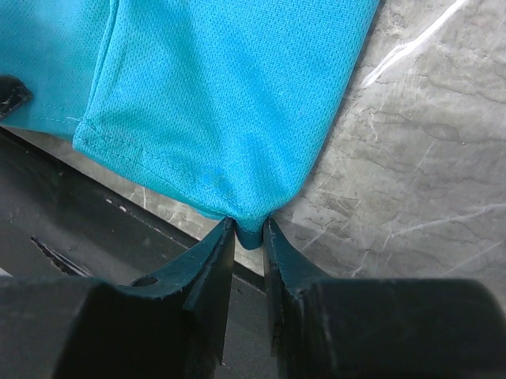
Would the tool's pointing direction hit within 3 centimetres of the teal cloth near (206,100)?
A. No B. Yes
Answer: A
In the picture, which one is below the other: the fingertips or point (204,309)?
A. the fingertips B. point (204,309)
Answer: B
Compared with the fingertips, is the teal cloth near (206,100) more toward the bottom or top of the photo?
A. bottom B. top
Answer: B
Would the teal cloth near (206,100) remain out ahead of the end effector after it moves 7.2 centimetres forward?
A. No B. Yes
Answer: A
